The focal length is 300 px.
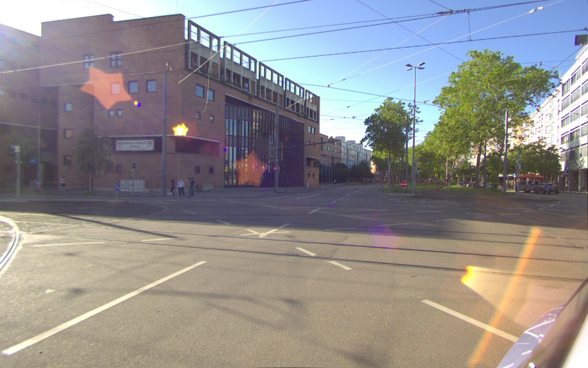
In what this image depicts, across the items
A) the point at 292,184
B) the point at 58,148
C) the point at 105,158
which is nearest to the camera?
the point at 105,158

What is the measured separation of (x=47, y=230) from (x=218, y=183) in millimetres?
32967

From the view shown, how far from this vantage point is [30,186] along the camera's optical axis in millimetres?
39887

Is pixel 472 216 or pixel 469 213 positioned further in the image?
pixel 469 213

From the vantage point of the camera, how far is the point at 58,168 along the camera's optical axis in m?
39.7

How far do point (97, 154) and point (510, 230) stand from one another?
34.4 m

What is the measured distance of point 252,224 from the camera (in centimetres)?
1008

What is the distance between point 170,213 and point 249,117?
33.6 m

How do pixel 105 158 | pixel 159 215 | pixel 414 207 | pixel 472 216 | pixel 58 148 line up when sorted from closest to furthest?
pixel 159 215
pixel 472 216
pixel 414 207
pixel 105 158
pixel 58 148

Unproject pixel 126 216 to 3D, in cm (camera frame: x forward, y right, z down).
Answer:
(1157, -623, 131)

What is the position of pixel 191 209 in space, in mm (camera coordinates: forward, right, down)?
(13955, -4507, 1287)

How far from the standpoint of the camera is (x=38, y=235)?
766 centimetres

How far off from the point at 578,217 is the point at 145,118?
38.9 metres

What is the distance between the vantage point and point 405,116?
1719 inches

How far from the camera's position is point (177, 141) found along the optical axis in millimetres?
42785

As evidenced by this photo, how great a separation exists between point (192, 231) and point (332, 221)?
486cm

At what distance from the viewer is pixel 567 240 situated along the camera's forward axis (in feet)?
26.4

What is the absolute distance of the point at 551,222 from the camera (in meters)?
11.4

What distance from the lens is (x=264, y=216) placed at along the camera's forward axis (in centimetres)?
1219

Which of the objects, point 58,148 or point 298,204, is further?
point 58,148

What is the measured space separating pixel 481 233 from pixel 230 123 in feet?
135

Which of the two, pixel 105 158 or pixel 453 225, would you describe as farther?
pixel 105 158

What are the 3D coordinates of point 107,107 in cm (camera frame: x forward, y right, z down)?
(3777, -2274, -877)
